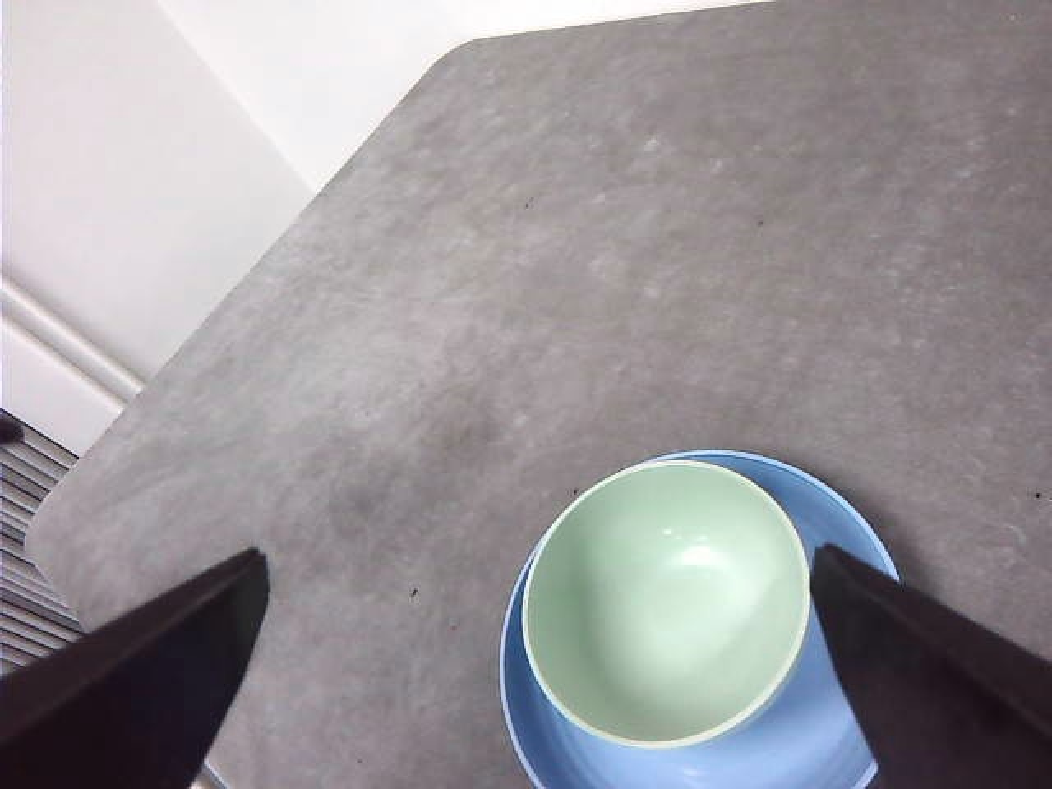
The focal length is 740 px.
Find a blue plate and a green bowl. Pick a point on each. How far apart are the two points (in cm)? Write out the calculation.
Blue plate: pixel (806, 743), depth ≈ 32.7 cm
Green bowl: pixel (666, 607), depth ≈ 38.6 cm
Difference across the image ≈ 6.6 cm
Depth difference = 38.6 - 32.7 = 5.9 cm
Distance = √(difference across the image² + depth difference²) = √(6.6² + 5.9²) = 8.9 cm
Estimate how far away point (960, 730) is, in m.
0.085
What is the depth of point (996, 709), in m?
0.079
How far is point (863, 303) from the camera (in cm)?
45.2
